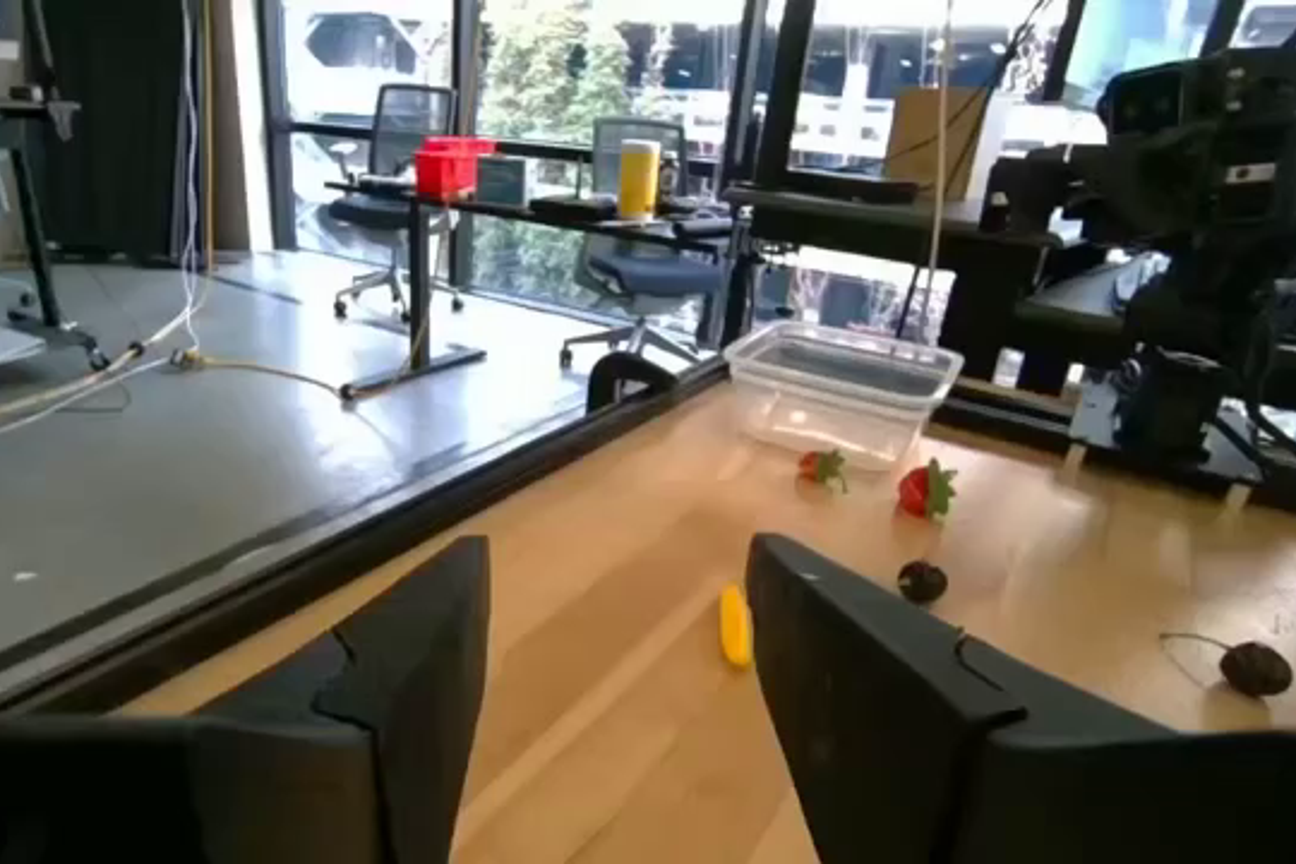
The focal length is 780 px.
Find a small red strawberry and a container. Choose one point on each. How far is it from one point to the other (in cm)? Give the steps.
Small red strawberry: pixel (819, 464), depth ≈ 58.4 cm
Container: pixel (841, 387), depth ≈ 58.7 cm
Difference across the image ≈ 6.1 cm
Depth difference = 58.7 − 58.4 = 0.3 cm
Total distance = √(difference across the image² + depth difference²) = √(6.1² + 0.3²) = 6.1 cm
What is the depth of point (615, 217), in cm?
225.7
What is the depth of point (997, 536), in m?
0.520
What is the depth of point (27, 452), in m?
2.358
